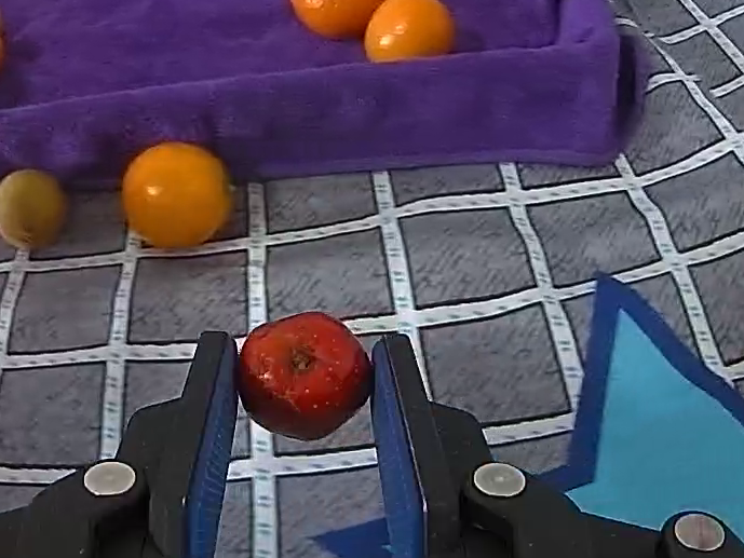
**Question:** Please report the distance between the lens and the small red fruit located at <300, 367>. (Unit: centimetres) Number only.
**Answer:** 10.9

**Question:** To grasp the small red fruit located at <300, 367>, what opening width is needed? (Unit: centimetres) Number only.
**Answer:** 2.3

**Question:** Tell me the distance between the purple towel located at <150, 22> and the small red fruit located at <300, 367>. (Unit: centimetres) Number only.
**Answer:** 22.6

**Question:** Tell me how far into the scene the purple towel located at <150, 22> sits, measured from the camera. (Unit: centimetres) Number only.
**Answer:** 29.6

